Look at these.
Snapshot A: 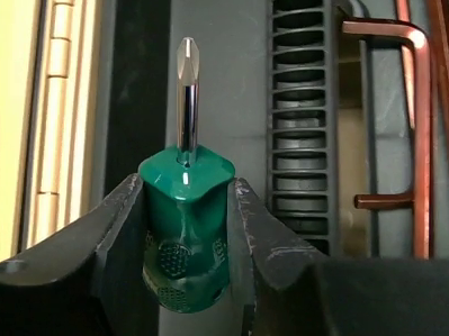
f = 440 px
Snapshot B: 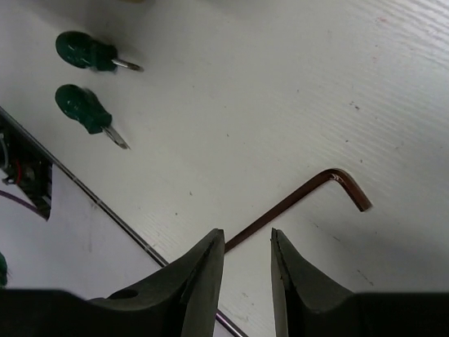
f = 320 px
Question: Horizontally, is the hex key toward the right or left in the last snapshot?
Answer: right

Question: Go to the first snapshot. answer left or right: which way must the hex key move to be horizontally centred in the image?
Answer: left

